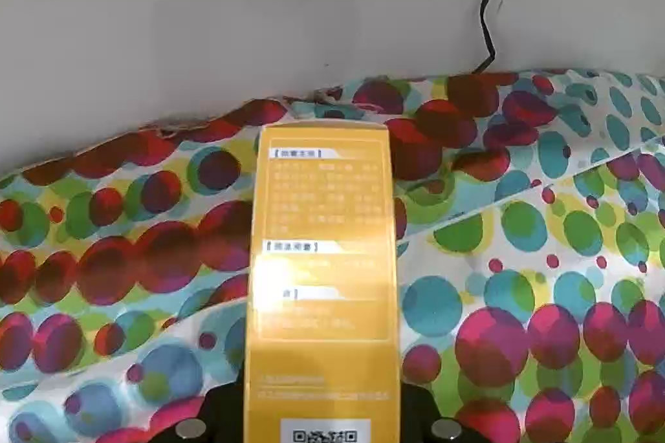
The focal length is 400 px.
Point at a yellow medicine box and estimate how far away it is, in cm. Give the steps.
Pixel: (322, 341)
Opposite edges: (248, 319), (397, 319)
Apparent span = 397 - 248 = 149 px
Actual span ≈ 3.1 cm
Distance from the camera = focal length × actual span / apparent span = 400 × 3.1 / 149 = 8.3 cm
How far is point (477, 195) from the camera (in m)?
0.160
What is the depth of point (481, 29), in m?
0.174
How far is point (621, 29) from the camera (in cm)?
17.7
